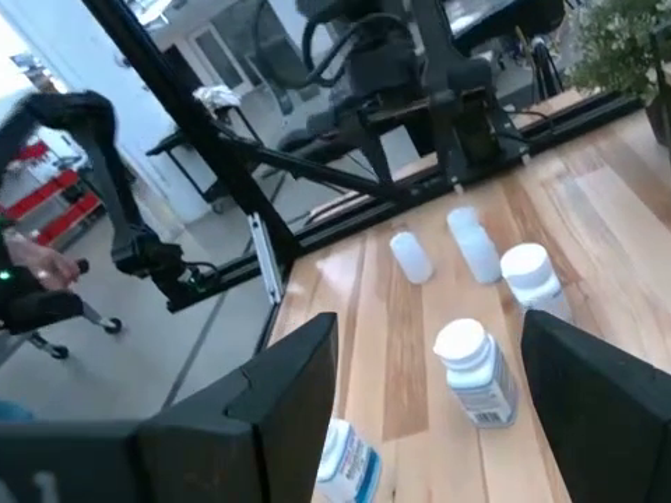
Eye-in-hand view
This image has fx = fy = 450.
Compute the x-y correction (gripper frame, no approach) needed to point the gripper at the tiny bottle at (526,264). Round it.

Right 10 centimeters, down 8 centimeters.

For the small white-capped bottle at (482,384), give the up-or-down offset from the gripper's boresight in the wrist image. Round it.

Down 15 centimeters.

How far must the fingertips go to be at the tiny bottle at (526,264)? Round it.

29 centimeters.

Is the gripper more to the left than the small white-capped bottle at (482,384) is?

Yes.

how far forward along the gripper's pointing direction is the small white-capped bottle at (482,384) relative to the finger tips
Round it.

19 centimeters.

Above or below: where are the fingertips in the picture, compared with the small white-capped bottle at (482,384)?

Above.

